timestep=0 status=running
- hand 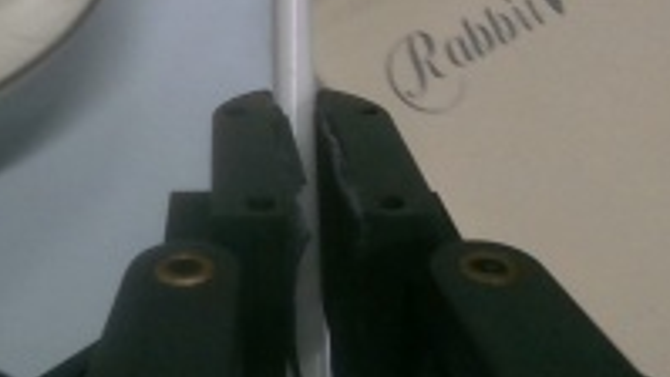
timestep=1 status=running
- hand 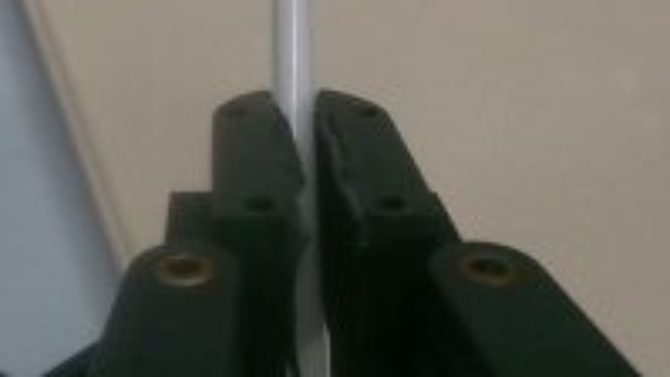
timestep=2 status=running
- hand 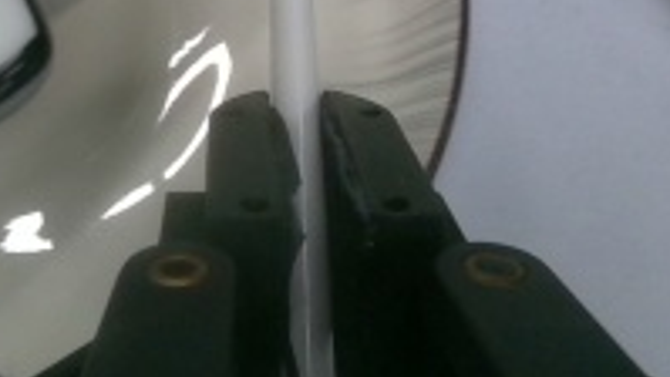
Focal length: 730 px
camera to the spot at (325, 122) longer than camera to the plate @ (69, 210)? no
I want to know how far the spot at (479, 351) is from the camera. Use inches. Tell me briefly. Looks like 2.6 in.
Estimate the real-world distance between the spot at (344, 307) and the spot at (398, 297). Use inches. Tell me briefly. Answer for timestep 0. 0.3 in
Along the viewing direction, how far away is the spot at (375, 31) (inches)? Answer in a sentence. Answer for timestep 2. Its depth is about 5.3 in.
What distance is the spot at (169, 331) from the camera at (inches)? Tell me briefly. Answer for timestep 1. Depth: 2.5 in.
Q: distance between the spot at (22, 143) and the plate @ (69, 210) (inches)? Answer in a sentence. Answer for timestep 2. That's roughly 0.6 in.
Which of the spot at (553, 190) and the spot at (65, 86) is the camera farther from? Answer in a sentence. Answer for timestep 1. The farther one is the spot at (553, 190).
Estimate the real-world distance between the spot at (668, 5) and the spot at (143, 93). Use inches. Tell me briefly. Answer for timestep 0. Close to 9.1 in.
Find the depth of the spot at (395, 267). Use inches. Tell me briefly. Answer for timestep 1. Roughly 3.1 in.
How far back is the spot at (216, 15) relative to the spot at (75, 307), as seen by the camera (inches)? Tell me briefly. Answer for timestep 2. Around 0.8 in, I think.
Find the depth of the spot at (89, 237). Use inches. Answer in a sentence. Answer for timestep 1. I'd estimate 7.7 in.
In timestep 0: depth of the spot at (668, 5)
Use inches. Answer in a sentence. That's 13.0 in.
